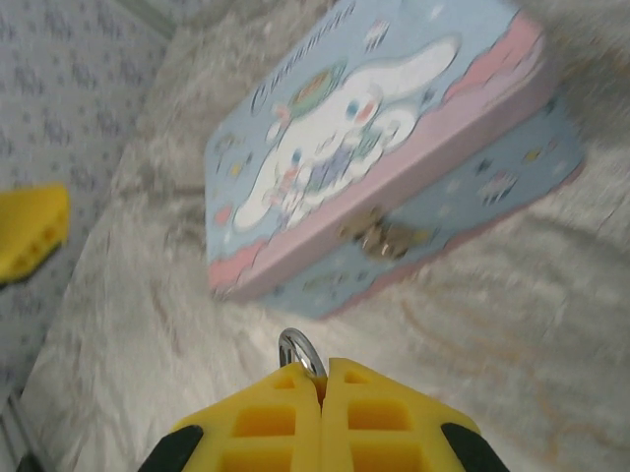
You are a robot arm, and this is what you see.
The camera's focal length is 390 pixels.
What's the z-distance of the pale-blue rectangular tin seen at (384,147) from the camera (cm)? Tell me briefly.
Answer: 14.7 cm, roughly.
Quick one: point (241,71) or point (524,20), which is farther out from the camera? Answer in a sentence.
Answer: That would be point (241,71).
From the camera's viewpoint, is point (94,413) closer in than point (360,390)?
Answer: Nope
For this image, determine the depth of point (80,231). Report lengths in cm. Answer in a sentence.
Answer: That's 69.4 cm.
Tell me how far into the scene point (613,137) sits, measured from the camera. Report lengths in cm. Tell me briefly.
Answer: 16.3 cm or so.
